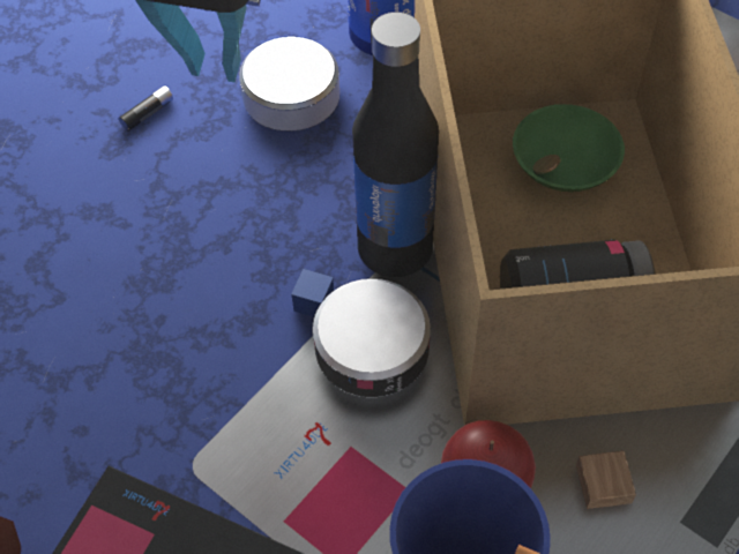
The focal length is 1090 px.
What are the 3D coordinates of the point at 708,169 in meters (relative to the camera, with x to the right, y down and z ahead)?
(0.245, -0.078, 0.788)

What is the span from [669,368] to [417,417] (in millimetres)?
179

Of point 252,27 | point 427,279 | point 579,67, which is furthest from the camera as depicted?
point 252,27

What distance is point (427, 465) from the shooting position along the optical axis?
0.761 metres

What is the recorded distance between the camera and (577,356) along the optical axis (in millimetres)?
705

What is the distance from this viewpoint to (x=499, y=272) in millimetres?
847

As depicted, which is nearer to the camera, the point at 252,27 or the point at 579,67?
the point at 579,67

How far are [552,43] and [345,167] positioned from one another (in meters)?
0.197

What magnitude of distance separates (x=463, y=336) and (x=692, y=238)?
22.2 cm

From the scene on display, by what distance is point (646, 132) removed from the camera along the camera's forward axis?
0.925 meters

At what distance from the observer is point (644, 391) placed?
75.8 centimetres

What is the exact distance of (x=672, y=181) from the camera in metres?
0.869

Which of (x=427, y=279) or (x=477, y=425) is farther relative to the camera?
(x=427, y=279)

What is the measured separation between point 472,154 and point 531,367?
261mm

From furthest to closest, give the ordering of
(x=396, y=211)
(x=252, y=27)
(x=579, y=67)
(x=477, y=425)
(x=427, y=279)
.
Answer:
(x=252, y=27) > (x=579, y=67) > (x=427, y=279) > (x=396, y=211) > (x=477, y=425)

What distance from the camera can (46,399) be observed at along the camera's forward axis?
2.610ft

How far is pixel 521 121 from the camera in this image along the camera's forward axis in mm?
900

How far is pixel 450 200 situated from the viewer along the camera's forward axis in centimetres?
73.2

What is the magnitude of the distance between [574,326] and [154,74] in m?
0.490

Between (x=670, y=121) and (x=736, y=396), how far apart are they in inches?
8.86

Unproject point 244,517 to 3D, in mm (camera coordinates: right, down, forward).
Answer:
(-85, 164, 743)

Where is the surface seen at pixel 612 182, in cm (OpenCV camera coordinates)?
(20.0, -7.7, 89.5)

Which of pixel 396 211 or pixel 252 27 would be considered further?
pixel 252 27
